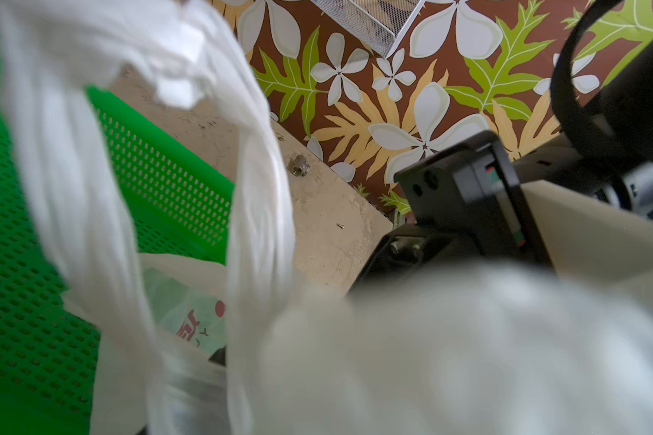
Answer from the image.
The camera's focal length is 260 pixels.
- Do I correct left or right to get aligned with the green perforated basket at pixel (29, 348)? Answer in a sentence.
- With respect to the fingers, the green perforated basket at pixel (29, 348) is located on the left.
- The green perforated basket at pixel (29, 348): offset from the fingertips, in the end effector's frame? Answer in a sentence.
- In the end effector's own frame, reaching the green perforated basket at pixel (29, 348) takes a move of 25.2 centimetres left, 10.5 centimetres down and 8.7 centimetres forward.
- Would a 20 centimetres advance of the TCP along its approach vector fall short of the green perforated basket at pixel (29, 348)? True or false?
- False
